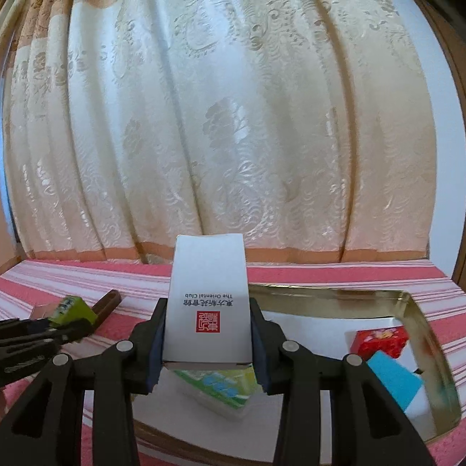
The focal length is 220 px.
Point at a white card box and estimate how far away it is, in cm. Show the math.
Pixel: (208, 297)
Opposite edges: (167, 302), (248, 300)
Span in the image = √((248 − 167)² + (302 − 300)²) = 81 px
Actual span ≈ 3.9 cm
Distance from the camera = focal length × actual span ÷ span in the image = 220 × 3.9 ÷ 81 = 10.6 cm
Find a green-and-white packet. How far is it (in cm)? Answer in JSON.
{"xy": [221, 385], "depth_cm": 15.3}
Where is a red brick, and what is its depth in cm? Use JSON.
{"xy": [378, 339], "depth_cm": 15.3}
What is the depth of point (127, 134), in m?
0.39
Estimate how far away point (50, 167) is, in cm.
43.3
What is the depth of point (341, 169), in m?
0.31
